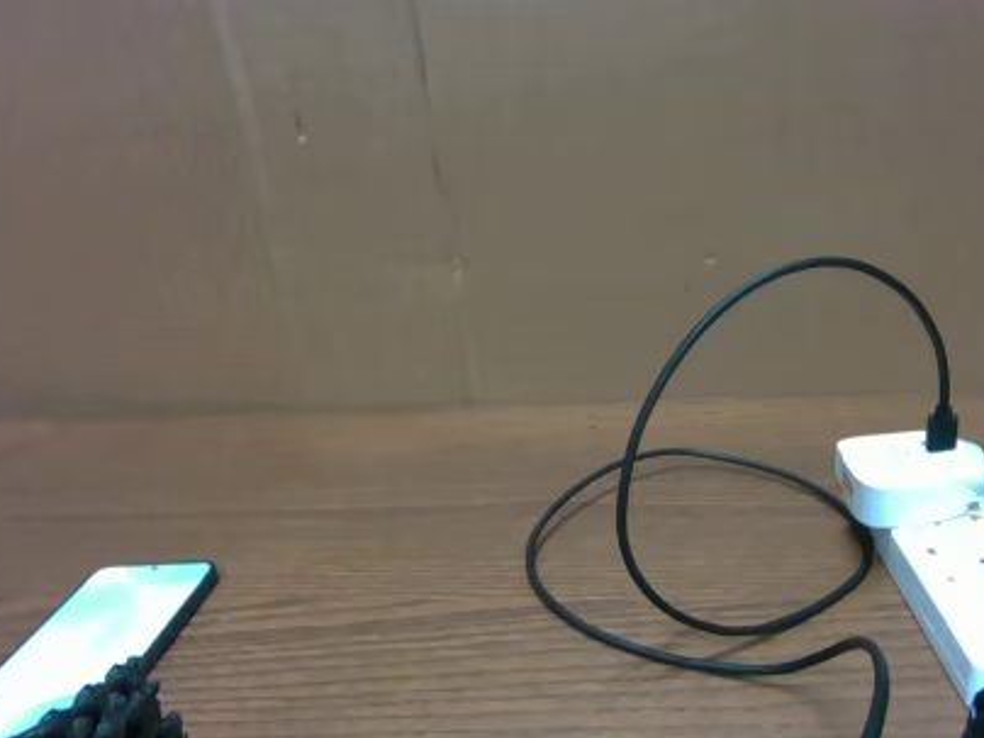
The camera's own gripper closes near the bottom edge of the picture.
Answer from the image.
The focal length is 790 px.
The distance separating the phone from the fingertips is 40.0 centimetres.
